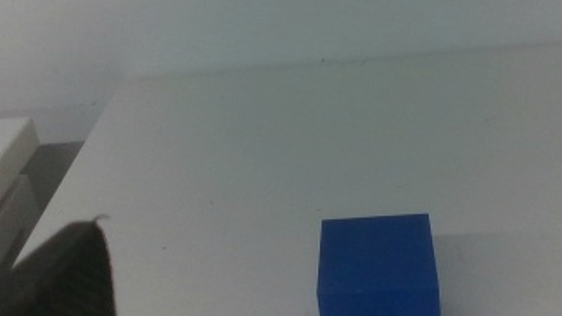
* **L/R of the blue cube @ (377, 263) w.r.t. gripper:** right
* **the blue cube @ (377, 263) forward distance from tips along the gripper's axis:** 17.2cm
